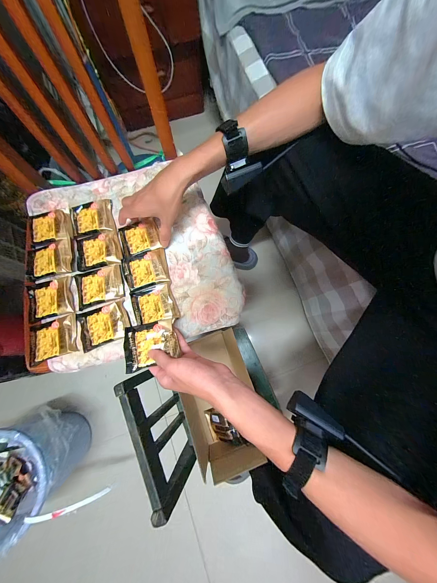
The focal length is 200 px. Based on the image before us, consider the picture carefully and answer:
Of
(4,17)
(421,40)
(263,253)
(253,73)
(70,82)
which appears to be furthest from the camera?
(263,253)

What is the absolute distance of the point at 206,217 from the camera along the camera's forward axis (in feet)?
1.463

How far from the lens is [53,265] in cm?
41.1

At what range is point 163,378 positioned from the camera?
1.003 ft

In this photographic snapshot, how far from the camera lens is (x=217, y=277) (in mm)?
414

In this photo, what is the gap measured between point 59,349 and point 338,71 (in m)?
0.602

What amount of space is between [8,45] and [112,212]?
0.810 ft

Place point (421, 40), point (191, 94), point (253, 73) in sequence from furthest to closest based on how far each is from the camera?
point (191, 94) > point (253, 73) > point (421, 40)

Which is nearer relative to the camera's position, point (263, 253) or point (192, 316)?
point (192, 316)

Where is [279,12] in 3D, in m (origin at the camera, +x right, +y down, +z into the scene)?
(0.197, -0.903, 0.649)

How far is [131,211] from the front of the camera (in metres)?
0.358

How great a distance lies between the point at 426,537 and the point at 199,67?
1.408 meters

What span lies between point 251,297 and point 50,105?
762 millimetres

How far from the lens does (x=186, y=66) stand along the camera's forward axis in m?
0.845

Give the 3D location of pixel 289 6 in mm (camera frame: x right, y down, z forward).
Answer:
(230, -920, 649)

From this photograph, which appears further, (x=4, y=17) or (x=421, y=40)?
(x=4, y=17)

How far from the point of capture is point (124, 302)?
0.403 metres

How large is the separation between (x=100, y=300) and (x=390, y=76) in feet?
1.699

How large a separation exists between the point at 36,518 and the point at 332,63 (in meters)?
1.038

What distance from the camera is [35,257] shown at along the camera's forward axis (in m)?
0.416

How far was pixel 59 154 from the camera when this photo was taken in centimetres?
42.1

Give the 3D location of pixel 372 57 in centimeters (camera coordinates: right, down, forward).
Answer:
(17.0, -25.8, 22.1)

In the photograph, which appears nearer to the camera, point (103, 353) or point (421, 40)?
point (421, 40)
